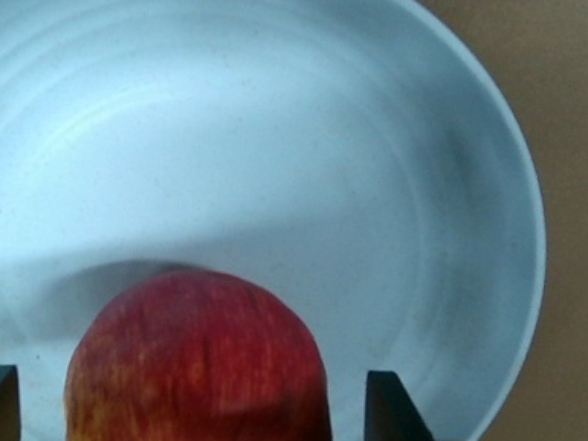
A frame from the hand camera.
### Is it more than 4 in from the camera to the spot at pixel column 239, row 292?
yes

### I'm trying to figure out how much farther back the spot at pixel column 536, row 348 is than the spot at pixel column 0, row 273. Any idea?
1.9 in

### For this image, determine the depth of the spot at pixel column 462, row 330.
7.6 in

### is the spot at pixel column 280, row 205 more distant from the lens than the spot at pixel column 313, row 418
yes

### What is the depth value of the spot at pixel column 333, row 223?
7.2 in

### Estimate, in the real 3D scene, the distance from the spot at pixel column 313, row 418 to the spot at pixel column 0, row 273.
4.0 in

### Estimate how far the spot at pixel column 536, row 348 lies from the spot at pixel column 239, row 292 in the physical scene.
4.8 in

